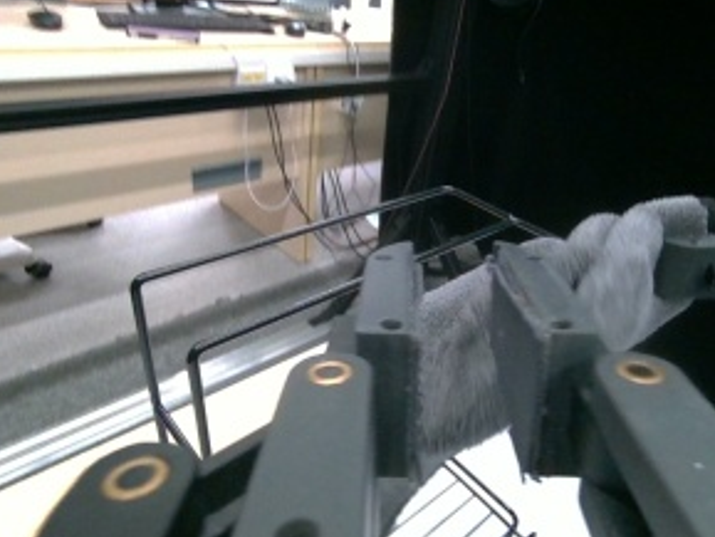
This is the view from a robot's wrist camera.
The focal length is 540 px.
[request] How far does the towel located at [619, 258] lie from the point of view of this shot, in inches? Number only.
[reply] 7.0
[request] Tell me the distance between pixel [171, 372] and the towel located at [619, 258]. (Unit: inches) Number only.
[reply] 54.6
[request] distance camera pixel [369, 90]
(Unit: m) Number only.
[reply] 1.309
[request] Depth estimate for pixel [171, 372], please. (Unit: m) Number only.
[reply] 1.418
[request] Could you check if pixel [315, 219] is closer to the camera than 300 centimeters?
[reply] yes
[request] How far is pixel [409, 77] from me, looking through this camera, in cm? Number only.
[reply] 136.6
